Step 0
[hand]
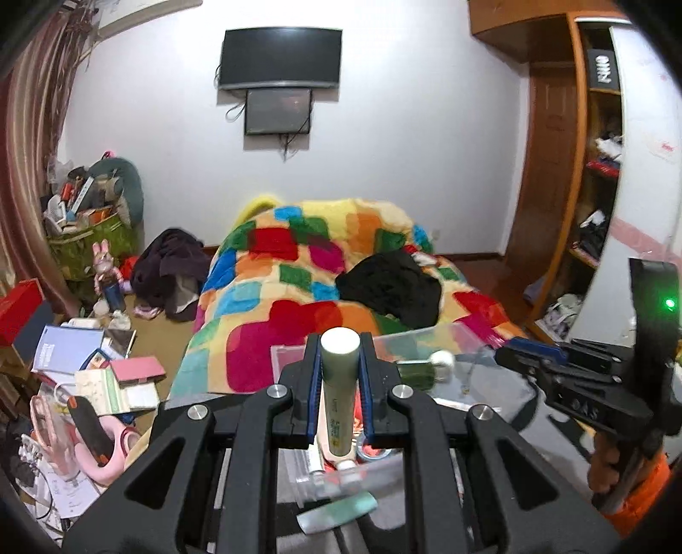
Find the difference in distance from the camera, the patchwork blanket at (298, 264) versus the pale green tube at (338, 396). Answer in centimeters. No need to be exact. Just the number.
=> 66
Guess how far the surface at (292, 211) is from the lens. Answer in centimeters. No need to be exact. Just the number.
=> 90
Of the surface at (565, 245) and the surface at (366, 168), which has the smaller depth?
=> surface at (565, 245)
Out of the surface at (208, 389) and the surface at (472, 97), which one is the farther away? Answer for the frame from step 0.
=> surface at (472, 97)
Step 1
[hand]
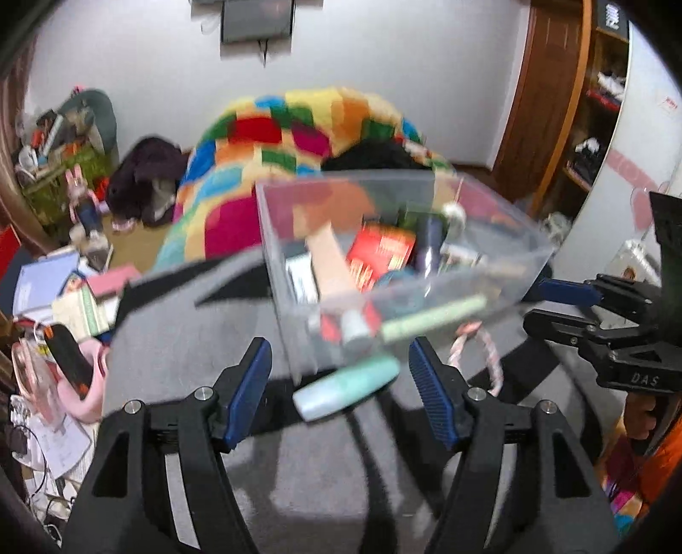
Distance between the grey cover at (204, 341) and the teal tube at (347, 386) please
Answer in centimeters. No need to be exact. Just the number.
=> 11
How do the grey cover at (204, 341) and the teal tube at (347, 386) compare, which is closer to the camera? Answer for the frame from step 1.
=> teal tube
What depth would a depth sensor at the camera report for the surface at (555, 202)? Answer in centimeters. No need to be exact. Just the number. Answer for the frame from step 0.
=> 150
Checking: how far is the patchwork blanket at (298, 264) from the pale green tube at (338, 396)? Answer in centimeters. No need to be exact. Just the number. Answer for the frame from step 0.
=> 68
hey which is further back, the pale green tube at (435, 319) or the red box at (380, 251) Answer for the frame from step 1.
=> red box
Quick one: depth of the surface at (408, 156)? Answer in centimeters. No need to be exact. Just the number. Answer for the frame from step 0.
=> 168
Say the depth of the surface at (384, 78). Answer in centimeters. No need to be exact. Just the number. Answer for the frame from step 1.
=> 138
